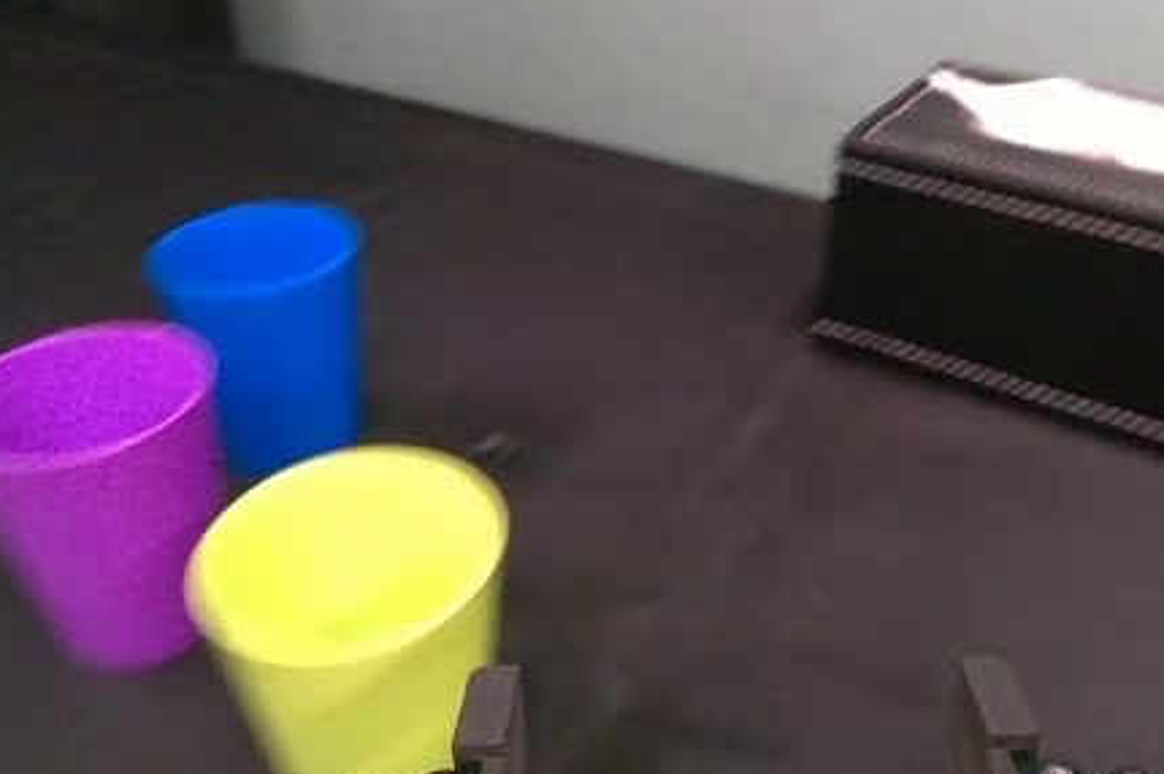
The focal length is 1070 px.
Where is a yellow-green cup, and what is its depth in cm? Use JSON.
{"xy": [345, 583], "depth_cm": 27.0}
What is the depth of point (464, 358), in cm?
44.6
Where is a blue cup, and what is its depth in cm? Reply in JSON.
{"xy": [266, 258], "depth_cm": 38.0}
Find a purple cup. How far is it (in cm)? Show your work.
Position in the image: (69, 507)
Opposite edges: (3, 559), (214, 422)
Apparent size = √((214 - 3)² + (559 - 422)²) = 252 px
Physical size ≈ 6.5 cm
Depth = focal length · physical size / apparent size = 1070 · 6.5 / 252 = 27.6 cm
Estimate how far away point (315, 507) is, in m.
0.259
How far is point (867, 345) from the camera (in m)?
0.447
